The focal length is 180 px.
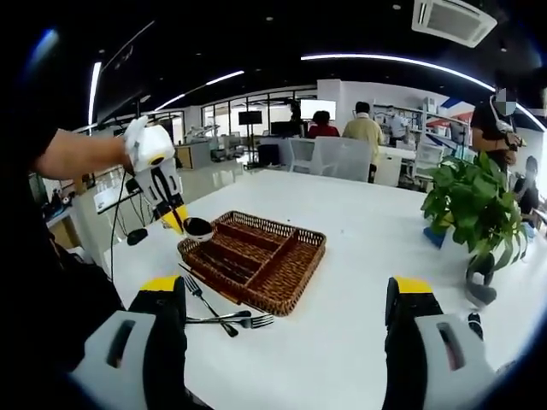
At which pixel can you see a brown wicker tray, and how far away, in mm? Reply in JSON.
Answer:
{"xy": [291, 269], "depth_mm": 433}

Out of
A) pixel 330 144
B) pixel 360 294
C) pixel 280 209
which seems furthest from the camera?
pixel 330 144

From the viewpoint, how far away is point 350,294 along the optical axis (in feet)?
1.168

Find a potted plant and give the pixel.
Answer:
(470,205)

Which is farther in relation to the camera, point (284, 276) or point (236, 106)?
point (236, 106)

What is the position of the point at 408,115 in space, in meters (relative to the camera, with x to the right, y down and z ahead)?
(3.464, -2.308, 3.698)

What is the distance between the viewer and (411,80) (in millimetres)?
3128

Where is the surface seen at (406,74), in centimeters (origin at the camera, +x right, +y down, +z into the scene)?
(331.4, -336.2, 311.7)

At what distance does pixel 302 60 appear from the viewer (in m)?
3.528

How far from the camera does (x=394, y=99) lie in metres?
3.810

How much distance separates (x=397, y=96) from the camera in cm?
372.9

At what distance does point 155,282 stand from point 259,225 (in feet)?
1.673

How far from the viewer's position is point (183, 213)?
27.9 cm

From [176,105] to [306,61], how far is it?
520.2 centimetres

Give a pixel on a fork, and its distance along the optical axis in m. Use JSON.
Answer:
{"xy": [193, 288], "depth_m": 0.364}

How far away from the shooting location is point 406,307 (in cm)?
6.1

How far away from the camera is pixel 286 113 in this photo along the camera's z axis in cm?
588.2

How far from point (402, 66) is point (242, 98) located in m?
5.395

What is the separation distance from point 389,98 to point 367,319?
218.49 inches

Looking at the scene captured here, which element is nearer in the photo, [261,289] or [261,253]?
[261,289]
